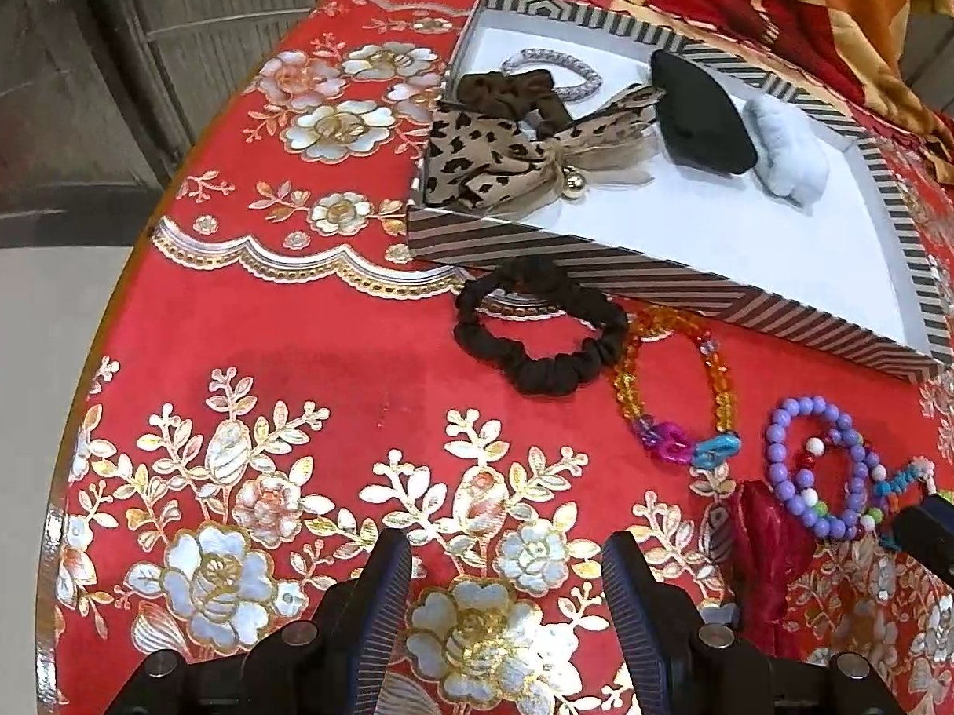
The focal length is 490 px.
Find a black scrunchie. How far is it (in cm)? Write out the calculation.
Location: (530, 275)
Edge pixels: (476, 278), (599, 372)
Size in the image = √((599 − 476)² + (372 − 278)²) = 155 px
Real size ≈ 6.3 cm
Distance from the camera = focal length × real size ÷ size in the image = 490 × 6.3 ÷ 155 = 19.9 cm
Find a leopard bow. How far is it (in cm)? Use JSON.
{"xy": [481, 165], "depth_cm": 18.3}
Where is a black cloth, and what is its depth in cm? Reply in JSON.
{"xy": [704, 130], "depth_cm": 21.8}
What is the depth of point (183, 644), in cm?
15.0
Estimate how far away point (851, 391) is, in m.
0.23
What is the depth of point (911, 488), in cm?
22.1
